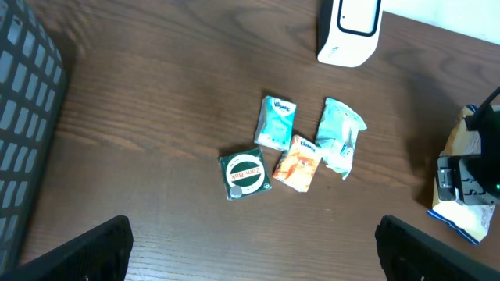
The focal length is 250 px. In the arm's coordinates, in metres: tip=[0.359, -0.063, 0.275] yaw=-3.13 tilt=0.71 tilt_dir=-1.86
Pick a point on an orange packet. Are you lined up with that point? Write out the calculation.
Orange packet: pixel (299, 161)
Going straight down, the gripper lands at: (202, 206)
Error right in the picture ≈ 0.136 m
Error up in the picture ≈ 0.065 m
Picture right, in the arm's axes = (cos(yaw), sin(yaw)) = (cos(-3.13), sin(-3.13)) = (-1.000, -0.012)
Picture up, in the arm's axes = (-sin(yaw), cos(yaw)) = (0.012, -1.000)
Move = error right × picture right + error up × picture up = 0.136 × (-1.000, -0.012) + 0.065 × (0.012, -1.000) = (-0.135, -0.067) m
Target = tip + move = (0.359, -0.063) + (-0.135, -0.067) = (0.224, -0.130) m
Distance to move = √((-0.135)² + (-0.067)²) = 0.151 m
Lined up (within 0.02 m)? 0.151 ≥ 0.02, so no
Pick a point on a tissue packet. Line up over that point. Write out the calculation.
Tissue packet: pixel (341, 124)
Going straight down, the gripper lands at: (202, 206)
Error right in the picture ≈ 0.206 m
Error up in the picture ≈ 0.126 m
Picture right, in the arm's axes = (cos(yaw), sin(yaw)) = (cos(-3.13), sin(-3.13)) = (-1.000, -0.012)
Picture up, in the arm's axes = (-sin(yaw), cos(yaw)) = (0.012, -1.000)
Move = error right × picture right + error up × picture up = 0.206 × (-1.000, -0.012) + 0.126 × (0.012, -1.000) = (-0.204, -0.128) m
Target = tip + move = (0.359, -0.063) + (-0.204, -0.128) = (0.155, -0.191) m
Distance to move = √((-0.204)² + (-0.128)²) = 0.241 m
Lined up before the move (within 0.02 m)? 0.241 ≥ 0.02, so no
